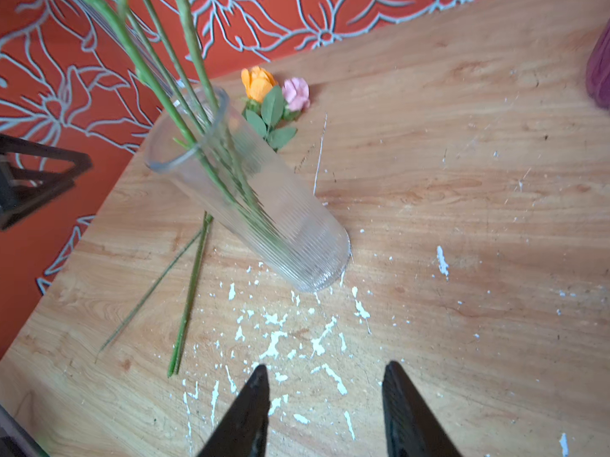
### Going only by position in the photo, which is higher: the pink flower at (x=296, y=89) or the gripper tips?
the pink flower at (x=296, y=89)

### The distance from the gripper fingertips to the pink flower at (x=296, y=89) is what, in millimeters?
439

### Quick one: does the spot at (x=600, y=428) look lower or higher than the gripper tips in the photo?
lower

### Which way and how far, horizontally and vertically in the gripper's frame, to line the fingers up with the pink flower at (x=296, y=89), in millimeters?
left: 45; up: 51

